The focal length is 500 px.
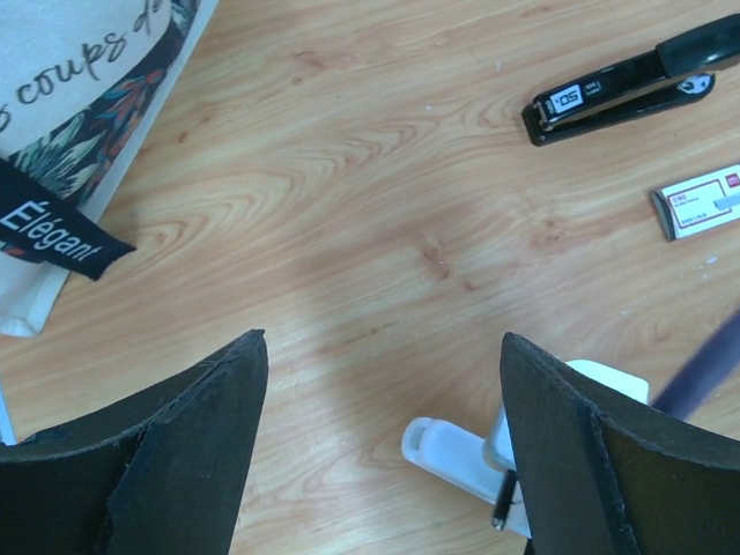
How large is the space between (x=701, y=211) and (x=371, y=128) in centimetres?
25.2

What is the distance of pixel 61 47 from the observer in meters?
0.206

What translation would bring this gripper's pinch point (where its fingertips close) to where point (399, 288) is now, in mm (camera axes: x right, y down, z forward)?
(18, -11, 216)

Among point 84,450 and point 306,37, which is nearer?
point 84,450

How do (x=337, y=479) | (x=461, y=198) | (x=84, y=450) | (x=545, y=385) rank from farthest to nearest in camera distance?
(x=461, y=198) > (x=337, y=479) > (x=545, y=385) > (x=84, y=450)

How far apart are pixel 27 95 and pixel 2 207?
64 millimetres

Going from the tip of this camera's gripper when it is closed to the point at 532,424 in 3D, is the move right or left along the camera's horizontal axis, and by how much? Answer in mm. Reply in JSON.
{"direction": "right", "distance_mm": 34}

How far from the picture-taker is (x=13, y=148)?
0.742ft

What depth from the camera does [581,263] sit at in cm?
36.6

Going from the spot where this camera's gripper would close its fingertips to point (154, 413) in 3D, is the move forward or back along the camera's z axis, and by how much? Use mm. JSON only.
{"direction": "back", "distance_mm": 65}

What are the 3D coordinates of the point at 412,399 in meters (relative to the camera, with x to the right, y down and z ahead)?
(0.031, 0.087, 0.356)

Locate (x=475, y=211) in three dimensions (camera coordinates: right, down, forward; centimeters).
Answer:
(7.9, -5.0, 37.2)

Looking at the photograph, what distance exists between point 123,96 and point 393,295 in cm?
20.7

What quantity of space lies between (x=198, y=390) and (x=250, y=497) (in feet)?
0.951

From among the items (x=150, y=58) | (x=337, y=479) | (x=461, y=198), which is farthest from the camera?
(x=461, y=198)

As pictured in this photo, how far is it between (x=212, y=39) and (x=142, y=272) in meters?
0.186

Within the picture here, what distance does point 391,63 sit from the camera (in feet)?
1.269

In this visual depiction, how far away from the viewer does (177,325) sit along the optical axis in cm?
36.4

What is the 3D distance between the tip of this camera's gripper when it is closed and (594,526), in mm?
80

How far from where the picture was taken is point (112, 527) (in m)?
0.065

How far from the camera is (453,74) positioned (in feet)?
1.263

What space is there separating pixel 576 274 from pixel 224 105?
0.962ft

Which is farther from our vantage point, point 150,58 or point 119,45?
point 150,58

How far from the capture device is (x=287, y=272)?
368mm

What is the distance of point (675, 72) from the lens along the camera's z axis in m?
0.322

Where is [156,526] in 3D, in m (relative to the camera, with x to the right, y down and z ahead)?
(-0.033, 0.038, 0.077)
